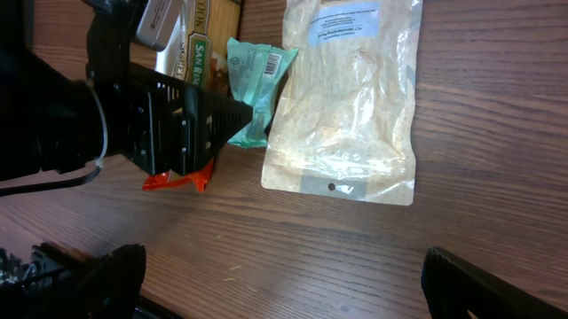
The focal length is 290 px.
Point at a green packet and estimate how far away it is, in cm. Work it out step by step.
Pixel: (259, 61)
Endpoints: (244, 147), (262, 44)
Span in pixels = sqrt((262 - 244)^2 + (147 - 44)^2) = 105 px
Actual span ≈ 12.4 cm
Distance = focal length * actual span / span in pixels = 290 * 12.4 / 105 = 34.2 cm
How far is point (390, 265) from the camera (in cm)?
30.6
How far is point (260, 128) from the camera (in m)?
0.335
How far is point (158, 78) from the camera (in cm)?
22.7
